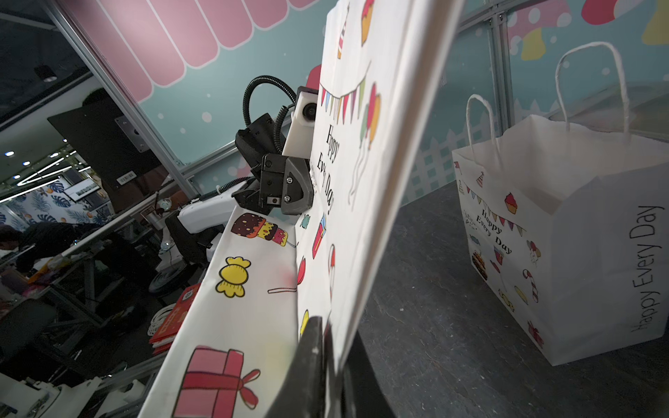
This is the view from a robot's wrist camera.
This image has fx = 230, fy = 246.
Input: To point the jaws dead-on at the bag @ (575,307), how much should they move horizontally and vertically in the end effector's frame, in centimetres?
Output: The gripper should go 30.6 cm to the right and 15.2 cm down.
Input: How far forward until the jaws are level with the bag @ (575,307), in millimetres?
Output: Approximately 147 mm.
